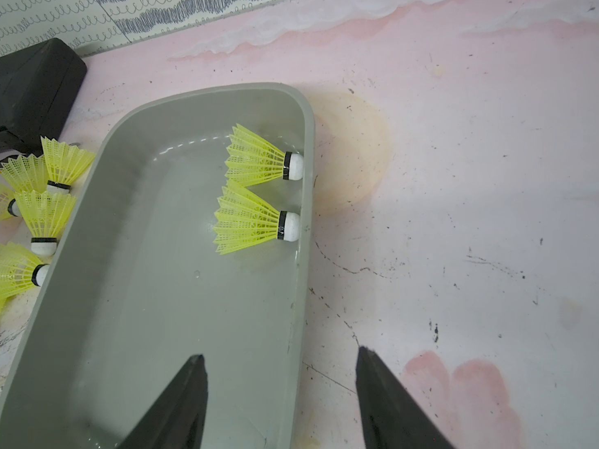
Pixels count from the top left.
Input: Tell me the distance between the camera and point (95, 313). [mm]
Output: 284
Input: Tell me the distance between the camera and point (179, 54). [mm]
Output: 427
Input: Tell me the distance between the camera and point (485, 147). [mm]
Output: 259
